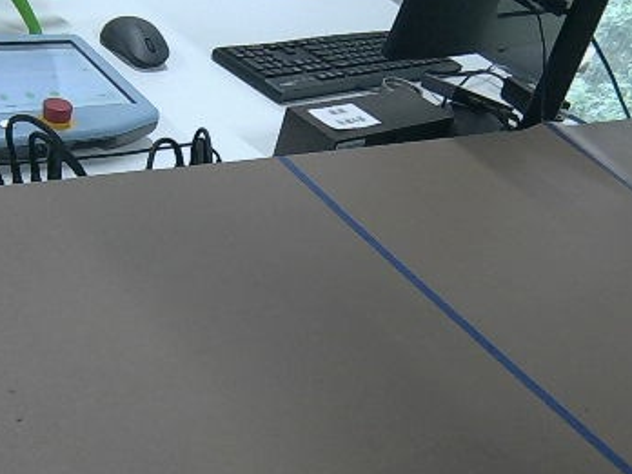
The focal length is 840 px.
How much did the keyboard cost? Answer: The photo can't show its price.
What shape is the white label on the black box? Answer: Roughly rectangular.
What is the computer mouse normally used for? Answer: It is used to move a pointer and click on things on a computer screen.
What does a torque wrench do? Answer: It tightens a bolt or nut to a chosen amount of torque.
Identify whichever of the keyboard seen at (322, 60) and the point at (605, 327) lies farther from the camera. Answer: the keyboard seen at (322, 60)
